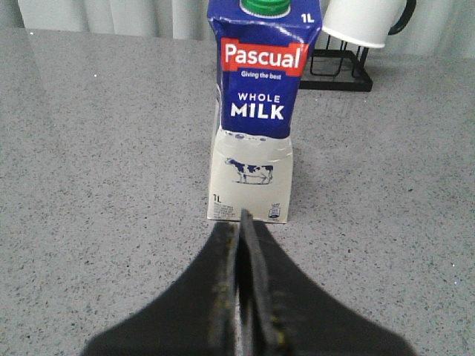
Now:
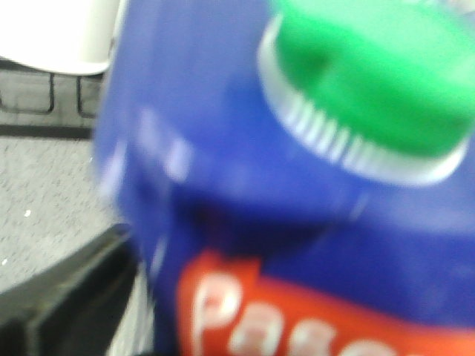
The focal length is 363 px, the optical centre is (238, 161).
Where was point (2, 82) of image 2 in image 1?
hidden
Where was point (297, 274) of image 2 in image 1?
on the gripper
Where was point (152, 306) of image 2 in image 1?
on the gripper
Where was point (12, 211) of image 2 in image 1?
[342, 121]
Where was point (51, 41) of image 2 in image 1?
[369, 28]
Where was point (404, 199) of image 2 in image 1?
out of view
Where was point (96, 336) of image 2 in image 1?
on the gripper
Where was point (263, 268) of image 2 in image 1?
on the gripper
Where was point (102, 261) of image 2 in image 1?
on the gripper
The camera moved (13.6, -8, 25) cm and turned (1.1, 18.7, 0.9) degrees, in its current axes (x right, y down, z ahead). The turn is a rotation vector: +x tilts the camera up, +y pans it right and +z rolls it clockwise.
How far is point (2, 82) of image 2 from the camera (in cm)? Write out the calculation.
Same point in image 1: hidden, so can't triangulate
Estimated depth ≈ 38.6 cm
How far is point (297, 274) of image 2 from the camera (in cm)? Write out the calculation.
Same point in image 1: it moves with the camera, so can't triangulate
Estimated depth ≈ 11.5 cm
